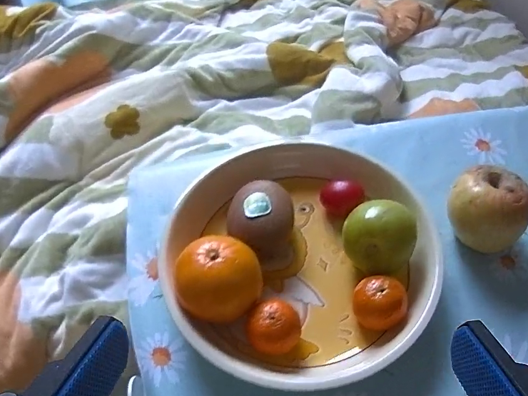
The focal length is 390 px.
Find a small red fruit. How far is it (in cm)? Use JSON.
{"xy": [341, 196], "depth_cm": 29.5}
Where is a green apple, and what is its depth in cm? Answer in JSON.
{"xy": [379, 230], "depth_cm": 24.8}
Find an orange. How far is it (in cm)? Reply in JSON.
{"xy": [219, 275], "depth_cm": 22.7}
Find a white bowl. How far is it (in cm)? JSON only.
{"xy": [306, 165], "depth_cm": 32.8}
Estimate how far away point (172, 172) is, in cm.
35.1
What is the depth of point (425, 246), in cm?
26.9
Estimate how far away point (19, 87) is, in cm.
59.3
